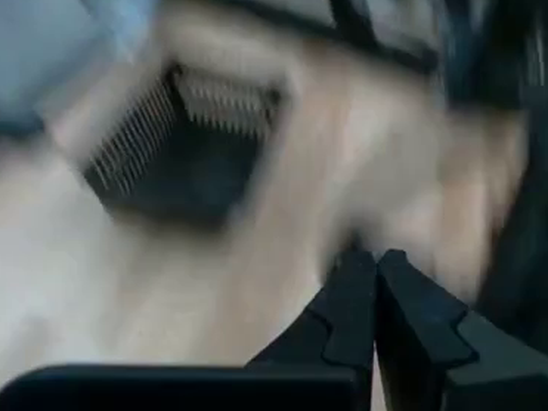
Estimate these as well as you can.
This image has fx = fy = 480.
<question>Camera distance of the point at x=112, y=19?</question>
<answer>The point at x=112, y=19 sits about 18.4 in away.</answer>
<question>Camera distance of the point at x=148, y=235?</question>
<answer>The point at x=148, y=235 sits about 13.1 in away.</answer>
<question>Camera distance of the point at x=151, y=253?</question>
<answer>The point at x=151, y=253 sits about 12.8 in away.</answer>
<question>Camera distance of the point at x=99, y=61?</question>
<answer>The point at x=99, y=61 sits about 17.3 in away.</answer>
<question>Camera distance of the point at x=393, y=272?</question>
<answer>The point at x=393, y=272 sits about 3.5 in away.</answer>
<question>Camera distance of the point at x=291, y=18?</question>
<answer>The point at x=291, y=18 sits about 20.4 in away.</answer>
